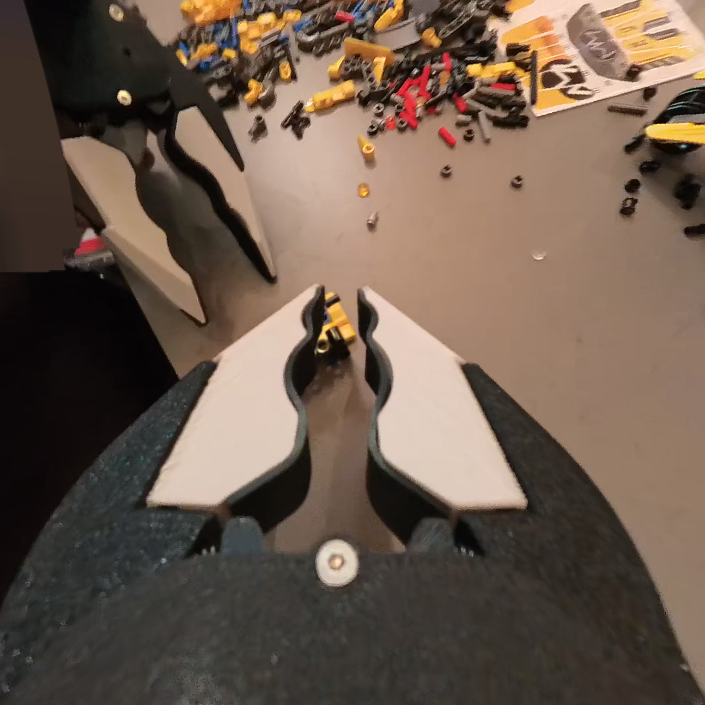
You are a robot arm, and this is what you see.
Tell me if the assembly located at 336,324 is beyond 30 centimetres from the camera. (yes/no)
No.
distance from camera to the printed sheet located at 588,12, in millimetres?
261
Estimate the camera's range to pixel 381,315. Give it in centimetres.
11.4
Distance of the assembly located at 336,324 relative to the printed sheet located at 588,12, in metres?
0.304
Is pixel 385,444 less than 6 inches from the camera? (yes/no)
Yes.
